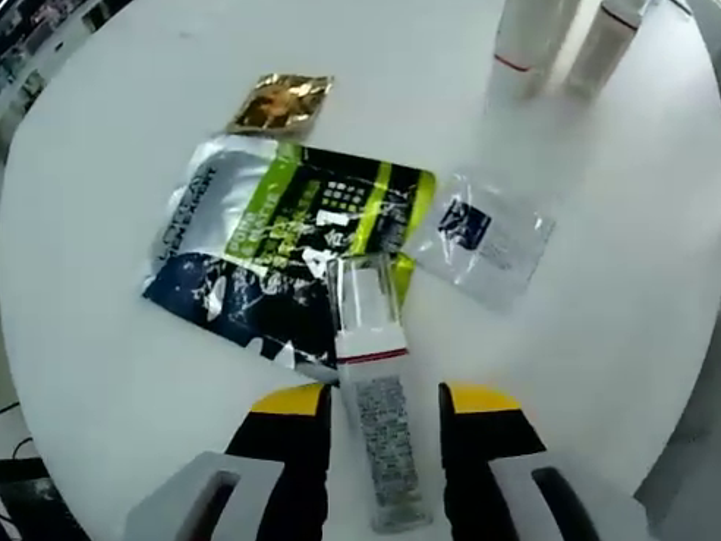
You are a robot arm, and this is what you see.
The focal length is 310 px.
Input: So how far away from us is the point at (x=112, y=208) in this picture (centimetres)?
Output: 18.3 centimetres.
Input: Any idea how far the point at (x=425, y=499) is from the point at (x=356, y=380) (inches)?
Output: 3.1 inches.
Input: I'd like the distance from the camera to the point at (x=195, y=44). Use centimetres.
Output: 23.0 centimetres.
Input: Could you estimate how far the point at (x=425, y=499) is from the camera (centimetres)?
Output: 12.0 centimetres.
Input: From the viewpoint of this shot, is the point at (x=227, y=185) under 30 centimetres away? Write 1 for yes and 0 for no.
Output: 1
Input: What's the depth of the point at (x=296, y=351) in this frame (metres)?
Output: 0.143 metres.
